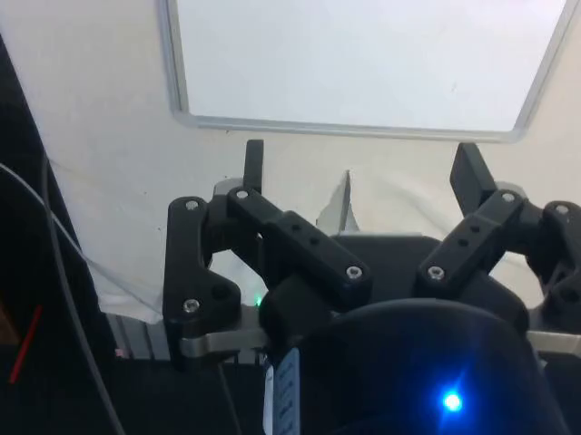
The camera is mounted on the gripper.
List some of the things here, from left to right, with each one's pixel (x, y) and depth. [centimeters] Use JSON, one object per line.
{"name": "red stick", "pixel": [24, 347], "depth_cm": 107.1}
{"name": "whiteboard", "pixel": [457, 69], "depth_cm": 56.9}

